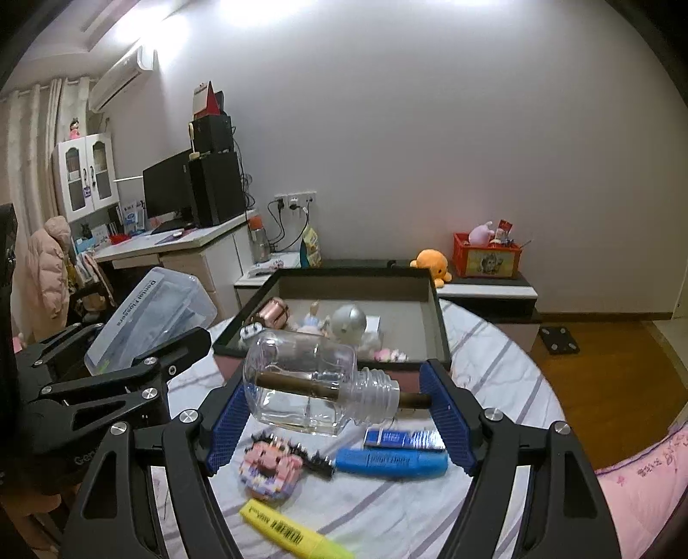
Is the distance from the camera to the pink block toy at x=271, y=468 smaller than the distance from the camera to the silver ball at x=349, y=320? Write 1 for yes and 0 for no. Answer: 1
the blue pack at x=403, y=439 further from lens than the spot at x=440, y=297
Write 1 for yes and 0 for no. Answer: 0
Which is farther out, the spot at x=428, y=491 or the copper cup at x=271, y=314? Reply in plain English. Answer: Given the spot at x=428, y=491 and the copper cup at x=271, y=314, the farther one from the lens is the copper cup at x=271, y=314.
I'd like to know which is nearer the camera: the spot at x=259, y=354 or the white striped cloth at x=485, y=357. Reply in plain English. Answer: In the comparison between the spot at x=259, y=354 and the white striped cloth at x=485, y=357, the closer to the camera is the spot at x=259, y=354.
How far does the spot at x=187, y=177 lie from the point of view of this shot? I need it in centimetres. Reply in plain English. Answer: The depth of the spot at x=187, y=177 is 106.4 centimetres.
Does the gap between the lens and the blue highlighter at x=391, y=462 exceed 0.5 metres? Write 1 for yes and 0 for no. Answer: 0
